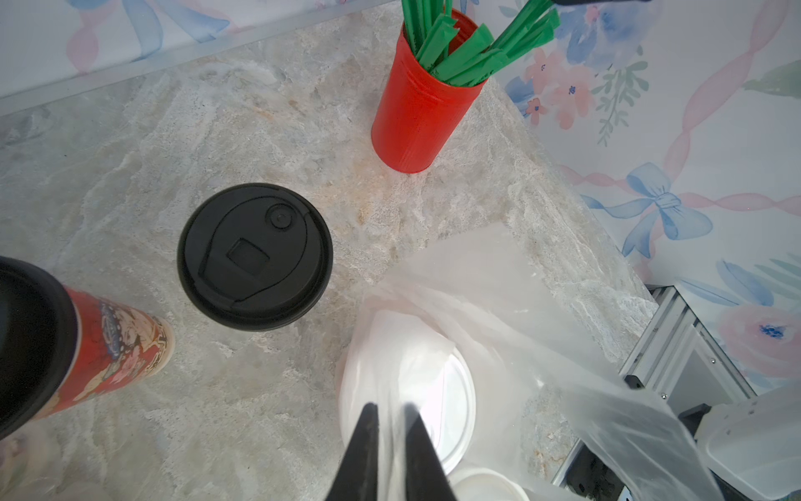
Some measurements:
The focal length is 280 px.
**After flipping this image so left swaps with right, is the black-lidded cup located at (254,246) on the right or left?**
right

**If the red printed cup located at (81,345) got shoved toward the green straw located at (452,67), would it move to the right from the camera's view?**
yes

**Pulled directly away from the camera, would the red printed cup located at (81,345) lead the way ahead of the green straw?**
no

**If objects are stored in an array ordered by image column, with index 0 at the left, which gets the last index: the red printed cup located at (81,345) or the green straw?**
the green straw

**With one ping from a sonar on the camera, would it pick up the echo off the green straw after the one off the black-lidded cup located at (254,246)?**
yes

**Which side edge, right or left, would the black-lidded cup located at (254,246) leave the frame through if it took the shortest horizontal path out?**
left

